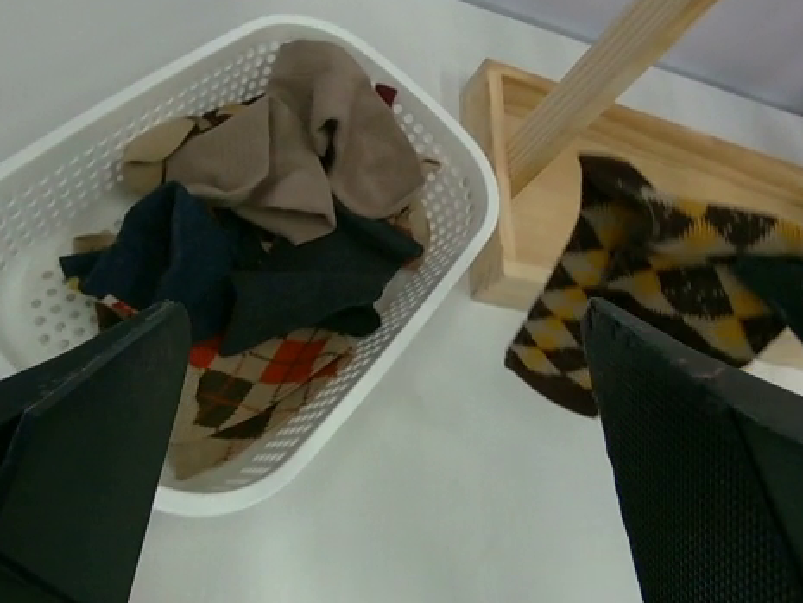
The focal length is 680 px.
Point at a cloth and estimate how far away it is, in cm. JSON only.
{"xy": [651, 251], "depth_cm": 29.5}
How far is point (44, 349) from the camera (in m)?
0.414
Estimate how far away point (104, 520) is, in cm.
10.7
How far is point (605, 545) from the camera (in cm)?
49.8
